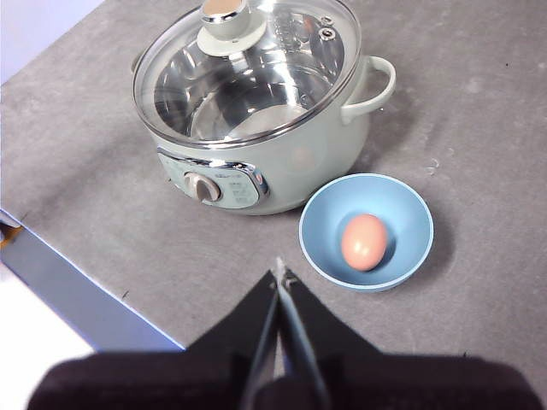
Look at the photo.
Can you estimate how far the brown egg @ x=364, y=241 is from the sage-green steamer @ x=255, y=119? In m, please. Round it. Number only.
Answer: 0.24
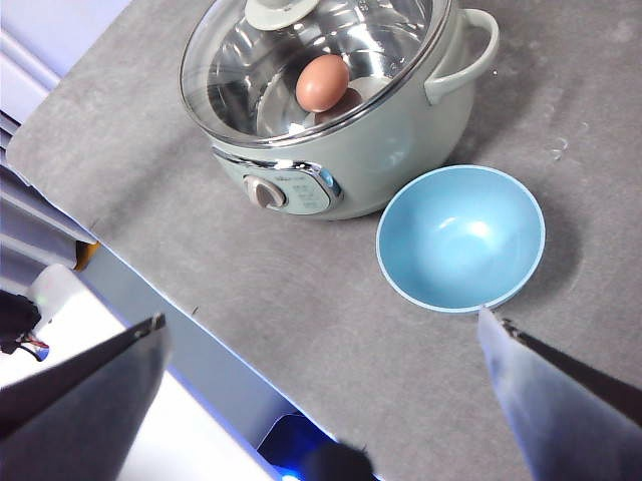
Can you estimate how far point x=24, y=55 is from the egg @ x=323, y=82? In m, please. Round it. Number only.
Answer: 1.25
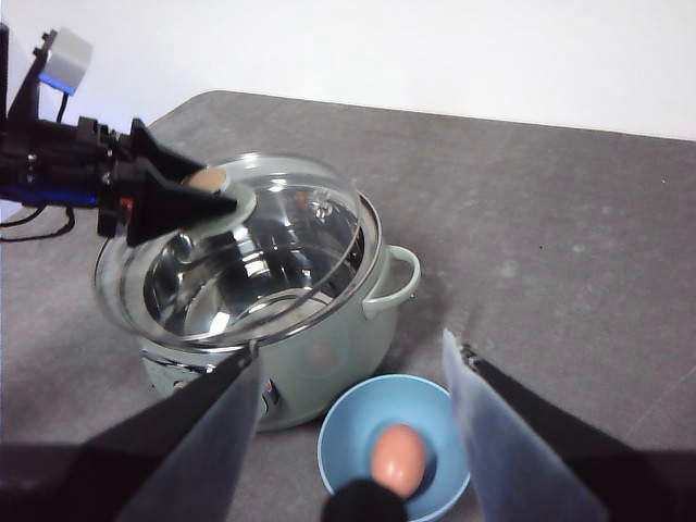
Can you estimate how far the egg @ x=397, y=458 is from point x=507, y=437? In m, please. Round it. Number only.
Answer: 0.31
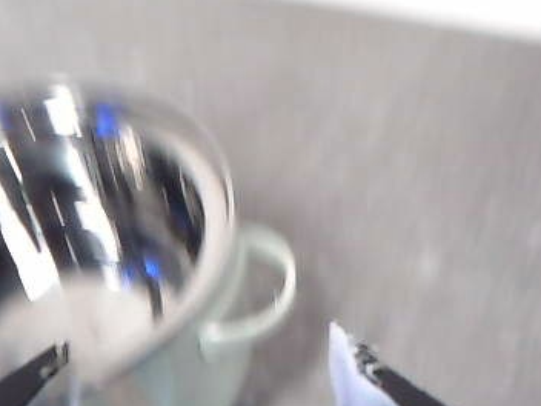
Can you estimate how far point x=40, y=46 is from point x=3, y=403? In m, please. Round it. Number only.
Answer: 0.72
